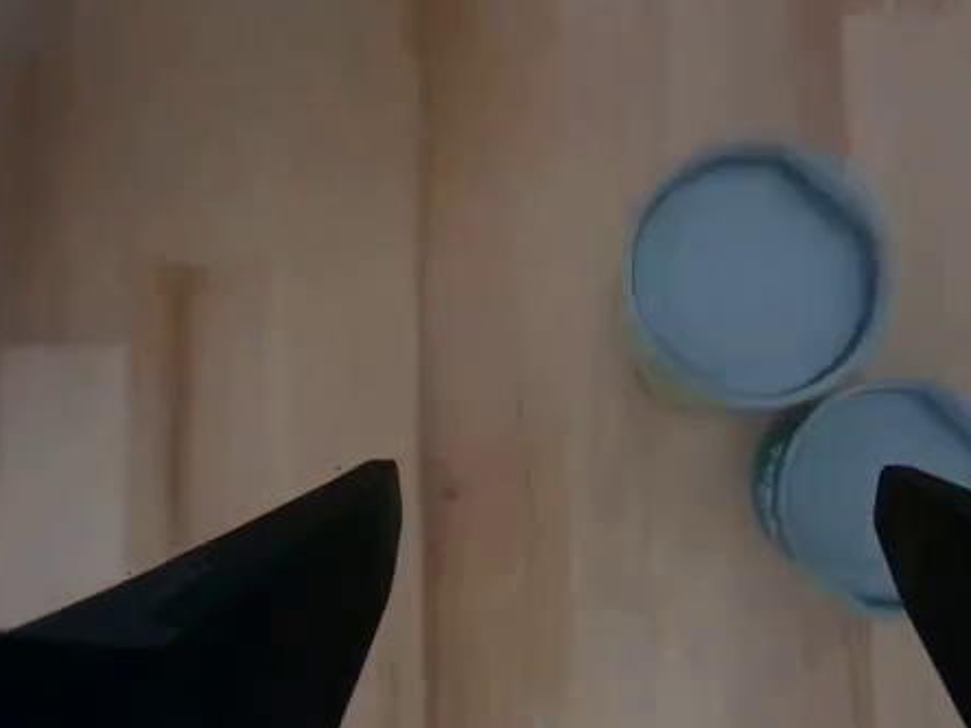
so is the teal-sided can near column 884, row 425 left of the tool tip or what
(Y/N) N
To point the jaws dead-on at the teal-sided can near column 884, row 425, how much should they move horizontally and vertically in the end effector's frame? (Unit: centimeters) 7.2 right and 2.4 down
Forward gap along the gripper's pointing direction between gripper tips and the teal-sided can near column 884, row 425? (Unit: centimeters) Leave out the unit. 8.5
